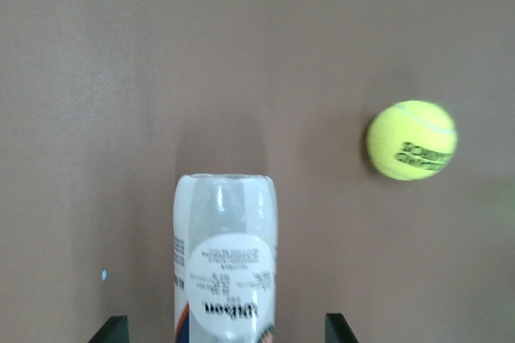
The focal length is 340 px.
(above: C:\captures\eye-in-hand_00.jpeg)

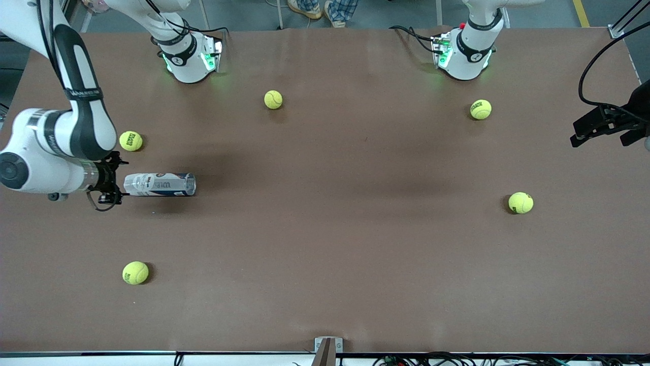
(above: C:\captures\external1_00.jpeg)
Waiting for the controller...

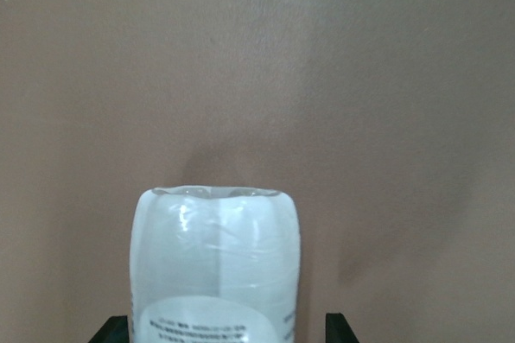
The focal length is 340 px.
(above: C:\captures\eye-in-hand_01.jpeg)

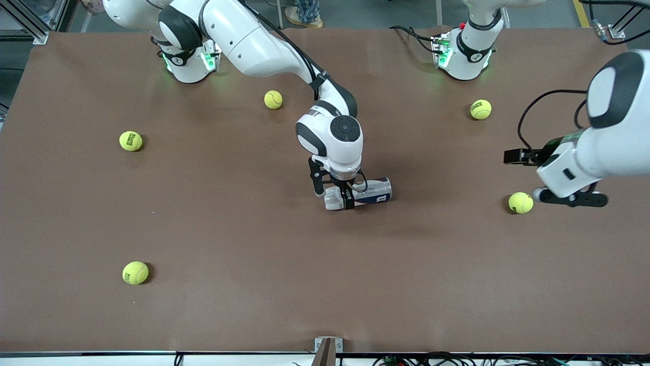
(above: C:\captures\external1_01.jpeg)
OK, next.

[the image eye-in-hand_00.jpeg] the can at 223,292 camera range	0.22 metres.
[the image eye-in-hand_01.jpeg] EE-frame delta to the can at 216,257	0.00 metres to the left, 0.04 metres up, 0.03 metres back.
